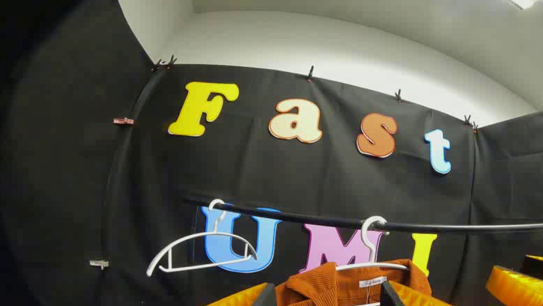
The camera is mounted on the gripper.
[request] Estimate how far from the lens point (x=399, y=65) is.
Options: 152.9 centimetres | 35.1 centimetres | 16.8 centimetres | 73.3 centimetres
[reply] 152.9 centimetres
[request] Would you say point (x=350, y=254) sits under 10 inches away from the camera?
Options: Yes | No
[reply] No
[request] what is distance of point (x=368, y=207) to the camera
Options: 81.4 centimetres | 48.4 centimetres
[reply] 81.4 centimetres
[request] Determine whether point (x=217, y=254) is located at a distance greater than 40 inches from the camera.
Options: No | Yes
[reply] No
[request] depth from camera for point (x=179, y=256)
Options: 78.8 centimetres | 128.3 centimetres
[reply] 78.8 centimetres
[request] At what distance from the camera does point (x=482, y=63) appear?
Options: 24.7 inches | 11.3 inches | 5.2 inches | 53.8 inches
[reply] 53.8 inches
